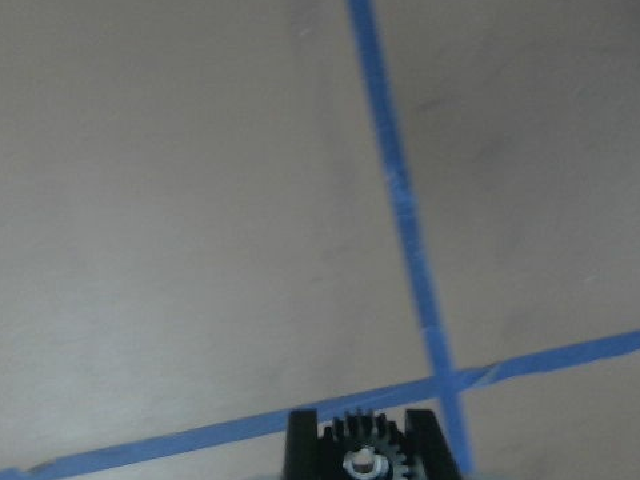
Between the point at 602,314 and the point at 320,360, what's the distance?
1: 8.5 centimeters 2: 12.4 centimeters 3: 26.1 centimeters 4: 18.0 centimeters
2
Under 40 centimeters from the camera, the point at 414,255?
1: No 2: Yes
2
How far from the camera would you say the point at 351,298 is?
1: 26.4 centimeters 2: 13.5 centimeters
1
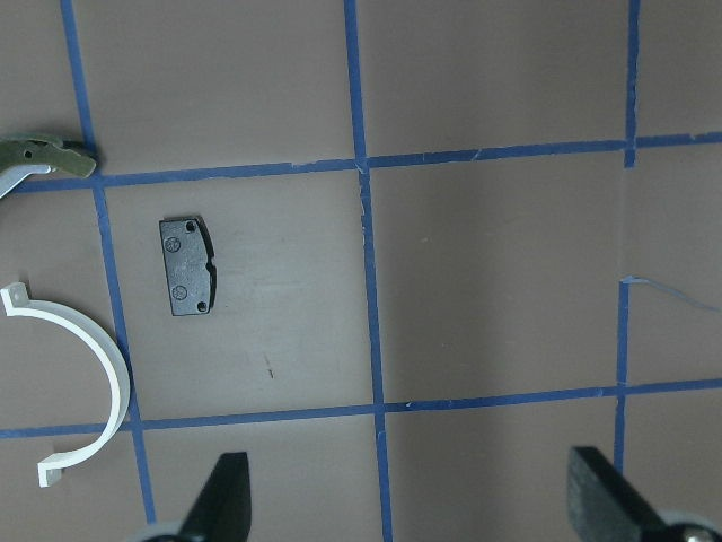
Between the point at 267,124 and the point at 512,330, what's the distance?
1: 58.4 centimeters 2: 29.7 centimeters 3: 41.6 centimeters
2
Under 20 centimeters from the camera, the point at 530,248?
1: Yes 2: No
2
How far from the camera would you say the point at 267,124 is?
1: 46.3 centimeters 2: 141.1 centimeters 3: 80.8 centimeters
1
